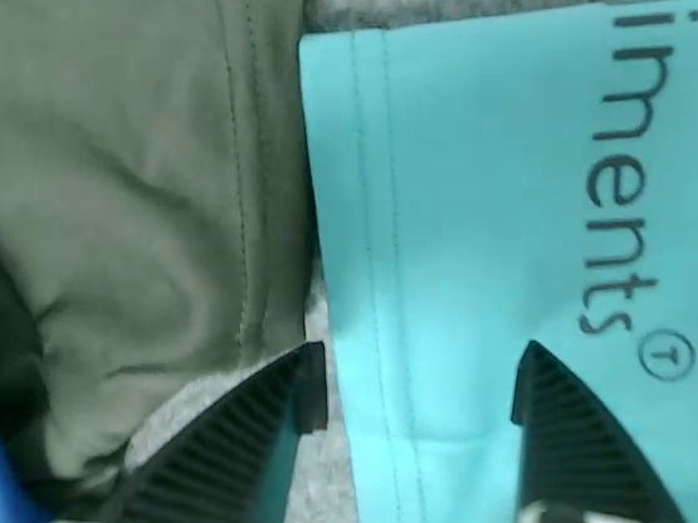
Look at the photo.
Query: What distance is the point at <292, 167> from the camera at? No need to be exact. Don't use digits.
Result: thirteen centimetres
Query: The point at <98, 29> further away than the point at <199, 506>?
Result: yes
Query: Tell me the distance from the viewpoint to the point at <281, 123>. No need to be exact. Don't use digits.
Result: thirteen centimetres
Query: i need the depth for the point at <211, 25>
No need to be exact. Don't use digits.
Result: twelve centimetres
